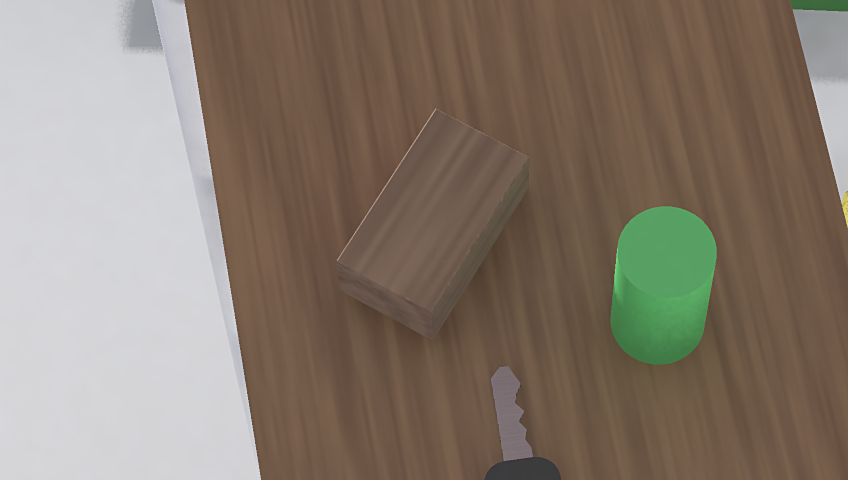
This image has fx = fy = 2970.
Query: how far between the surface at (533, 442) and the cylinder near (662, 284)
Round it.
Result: Roughly 7 cm
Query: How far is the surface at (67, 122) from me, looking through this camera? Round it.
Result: Roughly 155 cm
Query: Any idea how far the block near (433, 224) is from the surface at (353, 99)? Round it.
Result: Roughly 6 cm
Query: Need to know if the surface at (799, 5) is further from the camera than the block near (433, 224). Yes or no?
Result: Yes
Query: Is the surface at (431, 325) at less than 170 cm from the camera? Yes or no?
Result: Yes
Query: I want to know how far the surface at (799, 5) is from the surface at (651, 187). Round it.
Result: Roughly 59 cm
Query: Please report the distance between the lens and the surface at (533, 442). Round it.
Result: Roughly 84 cm
